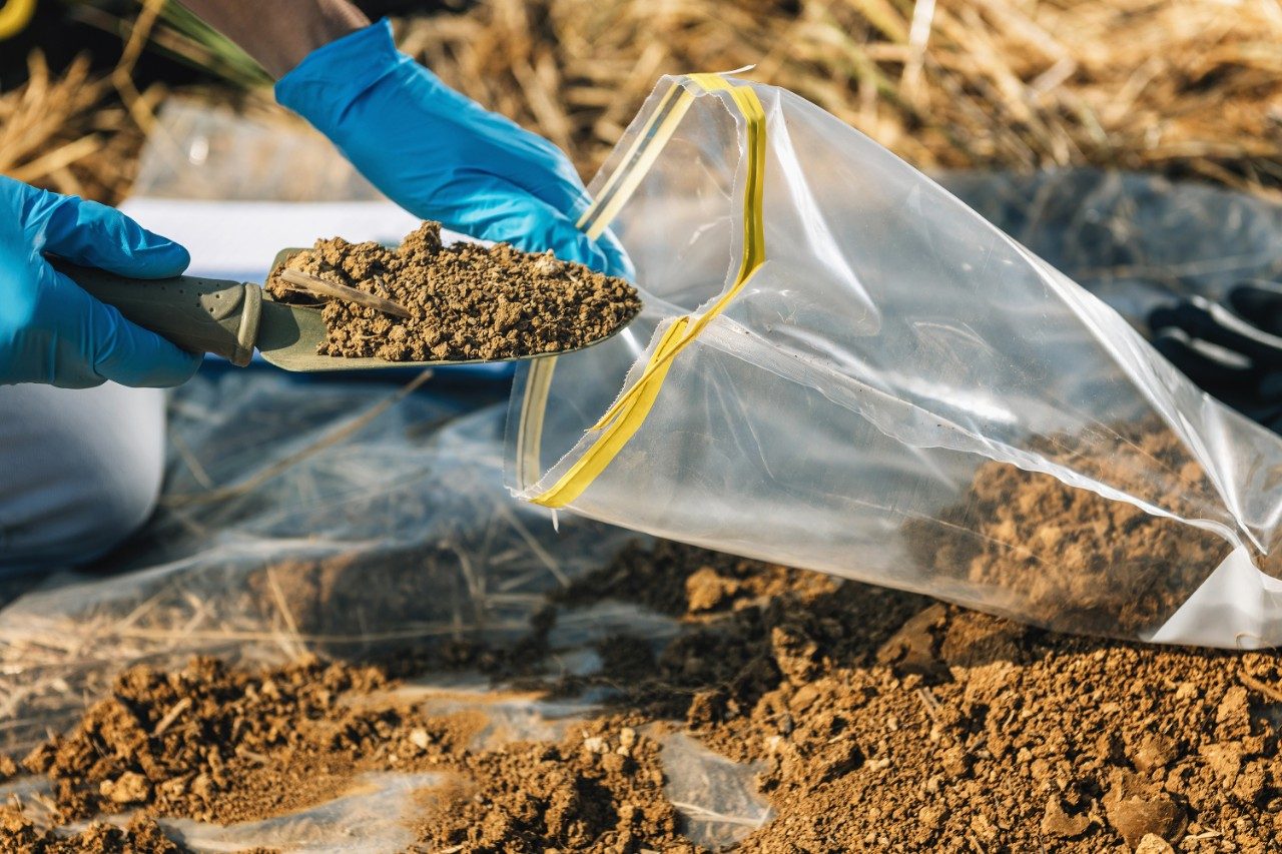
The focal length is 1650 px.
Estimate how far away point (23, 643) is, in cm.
77.0
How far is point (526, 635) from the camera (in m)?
0.782
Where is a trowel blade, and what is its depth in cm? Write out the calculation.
Position in the image: (310, 331)
Endpoints: (259, 328), (613, 336)
Size in the image = sqrt((613 - 259)^2 + (336 - 328)^2) = 354 px
Actual size ≈ 14.6 cm
Depth = focal length * actual size / size in the image = 1650 * 14.6 / 354 = 68.1 cm
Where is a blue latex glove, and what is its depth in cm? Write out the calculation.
Position in the image: (443, 149)
Endpoints: (301, 62), (630, 267)
Size in the image = sqrt((630 - 301)^2 + (267 - 62)^2) = 388 px
Actual size ≈ 18.2 cm
Depth = focal length * actual size / size in the image = 1650 * 18.2 / 388 = 77.4 cm
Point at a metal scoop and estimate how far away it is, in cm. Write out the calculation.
Position in the image: (234, 318)
Endpoints: (50, 260), (608, 337)
Size in the image = sqrt((608 - 50)^2 + (337 - 260)^2) = 563 px
Actual size ≈ 23.1 cm
Depth = focal length * actual size / size in the image = 1650 * 23.1 / 563 = 67.7 cm
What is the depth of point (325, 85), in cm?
77.2
